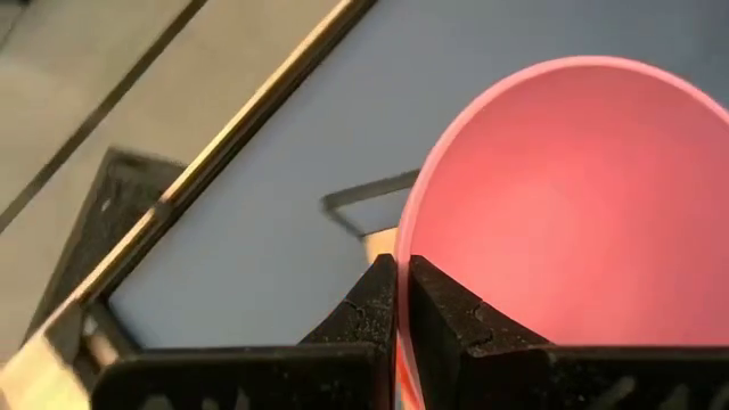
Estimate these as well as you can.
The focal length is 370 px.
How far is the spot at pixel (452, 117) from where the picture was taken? 18.3 in
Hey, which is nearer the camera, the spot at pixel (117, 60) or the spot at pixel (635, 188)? The spot at pixel (635, 188)
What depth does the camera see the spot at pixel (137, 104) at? 74.2 in
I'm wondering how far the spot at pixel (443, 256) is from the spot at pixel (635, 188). 3.1 in
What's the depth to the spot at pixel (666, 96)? 4.7 in
